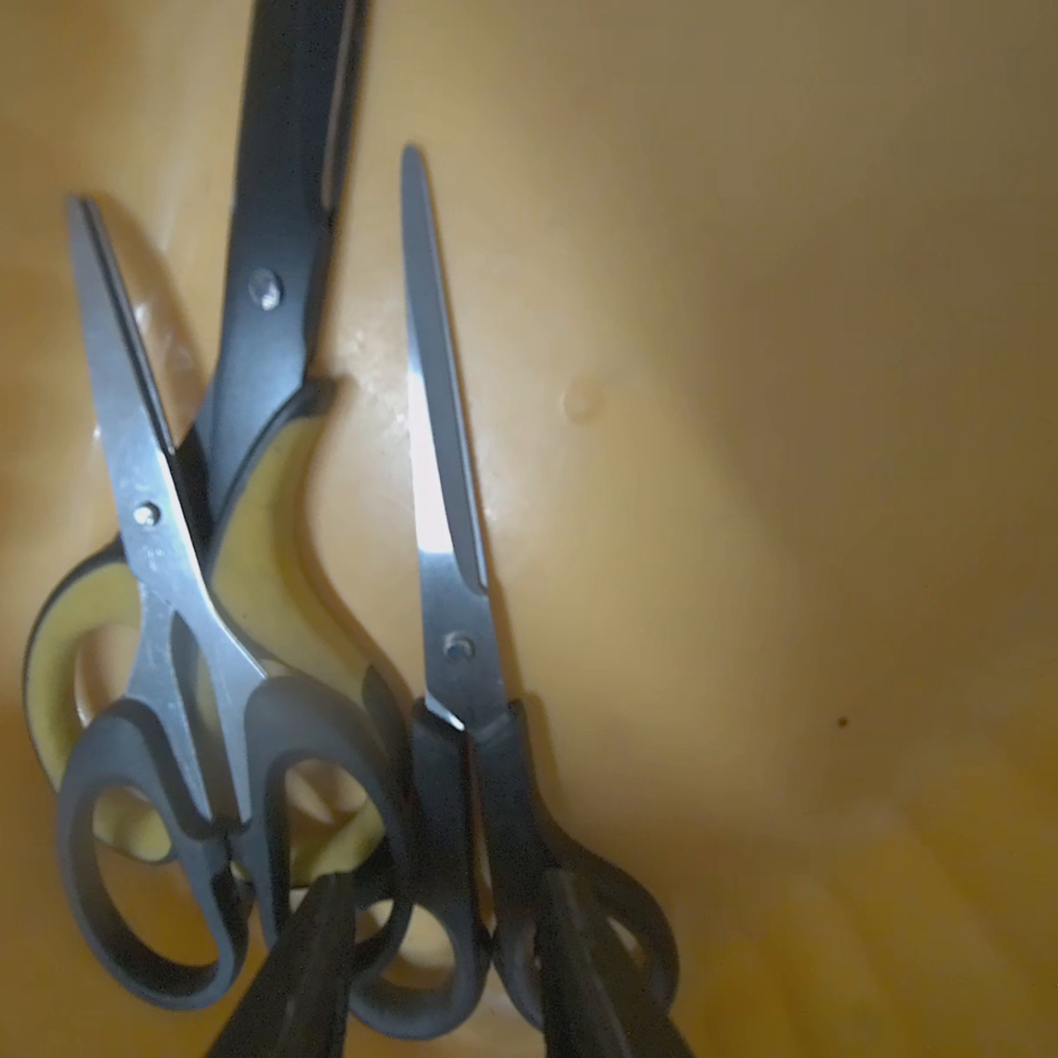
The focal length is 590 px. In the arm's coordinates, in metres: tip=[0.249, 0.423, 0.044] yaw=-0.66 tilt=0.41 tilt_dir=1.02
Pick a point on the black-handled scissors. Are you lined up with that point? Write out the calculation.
Black-handled scissors: pixel (467, 725)
Where the gripper would land: (461, 831)
Gap right in the picture ≈ 0.001 m
Gap up in the picture ≈ 0.018 m
Picture right, in the arm's axes = (cos(yaw), sin(yaw)) = (cos(-0.66), sin(-0.66)) = (0.790, -0.613)
Picture up, in the arm's axes = (-sin(yaw), cos(yaw)) = (0.613, 0.790)
Move = gap right × picture right + gap up × picture up = 0.001 × (0.790, -0.613) + 0.018 × (0.613, 0.790) = (0.012, 0.014) m
Goal = tip + move = (0.249, 0.423) + (0.012, 0.014) = (0.261, 0.437) m
Length of the move = √(0.012² + 0.014²) = 0.018 m
Lined up (within 0.02 m)? 0.018 < 0.02, so yes
